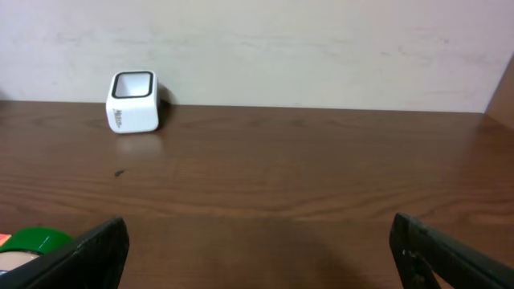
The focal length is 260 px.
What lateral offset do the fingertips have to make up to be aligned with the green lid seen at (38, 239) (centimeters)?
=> Centering the tool tip on the green lid seen at (38, 239) calls for a sideways translation of 17.6cm to the left.
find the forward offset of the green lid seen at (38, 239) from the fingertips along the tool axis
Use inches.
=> Ignoring sideways offset, the green lid seen at (38, 239) is ahead of the fingertips along the gripper's axis by 3.3in.
